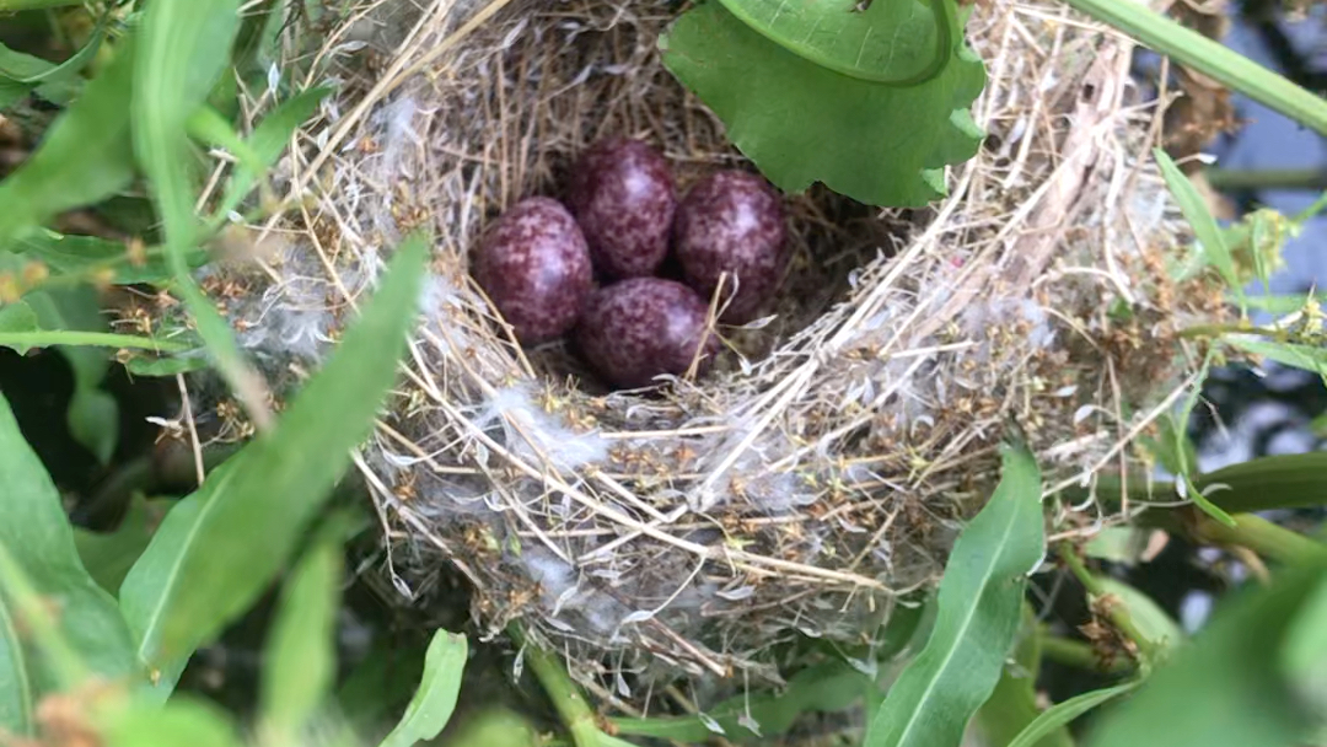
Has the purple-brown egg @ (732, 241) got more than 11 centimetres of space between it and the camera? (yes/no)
Yes
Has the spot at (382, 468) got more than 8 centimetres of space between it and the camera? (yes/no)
Yes
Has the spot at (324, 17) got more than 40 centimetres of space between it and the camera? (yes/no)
No
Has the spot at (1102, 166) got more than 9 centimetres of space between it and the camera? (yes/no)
Yes
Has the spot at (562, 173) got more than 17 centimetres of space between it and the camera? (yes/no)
Yes
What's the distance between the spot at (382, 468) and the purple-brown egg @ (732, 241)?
About 5.6 centimetres
